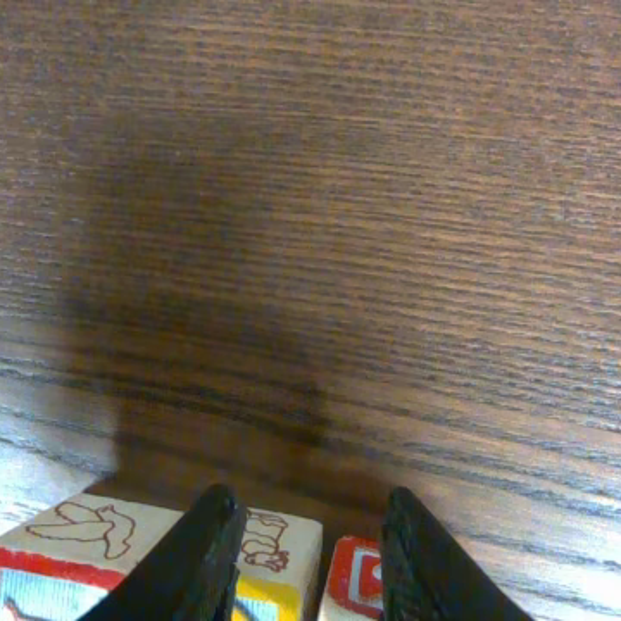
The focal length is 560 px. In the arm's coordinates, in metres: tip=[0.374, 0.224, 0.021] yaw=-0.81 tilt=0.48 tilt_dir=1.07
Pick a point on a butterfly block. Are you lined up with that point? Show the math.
Butterfly block: pixel (59, 559)
Where the gripper would land: (326, 469)
Gap right in the picture ≈ -0.045 m
Gap up in the picture ≈ -0.011 m
Picture right, in the arm's axes = (cos(yaw), sin(yaw)) = (cos(-0.81), sin(-0.81)) = (0.689, -0.724)
Picture up, in the arm's axes = (-sin(yaw), cos(yaw)) = (0.724, 0.689)
Move = gap right · picture right + gap up · picture up = -0.045 · (0.689, -0.724) + (-0.011) · (0.724, 0.689) = (-0.039, 0.025) m
New position = tip + move = (0.374, 0.224) + (-0.039, 0.025) = (0.335, 0.249) m
Length of the move = √((-0.039)² + 0.025²) = 0.046 m
Lined up (within 0.02 m)? 0.046 ≥ 0.02, so no
